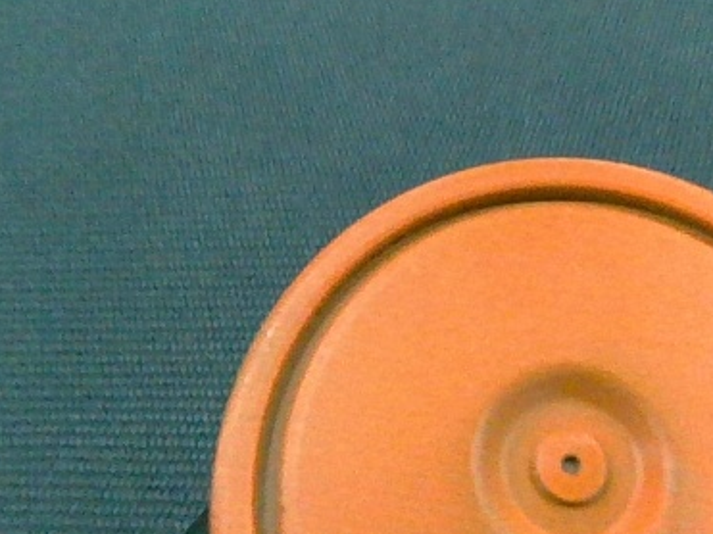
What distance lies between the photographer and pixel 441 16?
22.7cm

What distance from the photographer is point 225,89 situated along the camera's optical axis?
0.729 feet

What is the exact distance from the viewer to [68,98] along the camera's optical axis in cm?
23.0

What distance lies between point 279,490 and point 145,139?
0.167 m

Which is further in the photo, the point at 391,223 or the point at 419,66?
the point at 419,66

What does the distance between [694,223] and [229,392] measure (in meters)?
0.122

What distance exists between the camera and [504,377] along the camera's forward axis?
64mm

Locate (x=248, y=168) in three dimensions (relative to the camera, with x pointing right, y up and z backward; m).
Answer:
(-0.028, 0.026, -0.204)

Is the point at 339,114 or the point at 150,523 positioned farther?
the point at 339,114

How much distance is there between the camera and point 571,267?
6.6 centimetres

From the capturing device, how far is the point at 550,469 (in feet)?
0.206

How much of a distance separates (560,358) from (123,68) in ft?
0.662

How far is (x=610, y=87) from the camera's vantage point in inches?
7.93

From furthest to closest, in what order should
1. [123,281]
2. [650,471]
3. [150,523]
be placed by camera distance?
[123,281]
[150,523]
[650,471]

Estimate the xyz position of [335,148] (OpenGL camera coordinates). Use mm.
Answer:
(-5, 31, -203)

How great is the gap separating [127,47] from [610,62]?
144 mm

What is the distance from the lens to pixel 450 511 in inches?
2.53

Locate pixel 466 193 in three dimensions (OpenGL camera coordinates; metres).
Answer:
(0.010, 0.007, -0.070)

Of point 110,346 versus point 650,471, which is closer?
point 650,471

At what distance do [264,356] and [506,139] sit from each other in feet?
0.468

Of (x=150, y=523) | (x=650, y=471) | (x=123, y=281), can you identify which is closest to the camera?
(x=650, y=471)

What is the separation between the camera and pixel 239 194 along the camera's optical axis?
0.654ft

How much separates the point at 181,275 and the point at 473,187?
0.130 meters
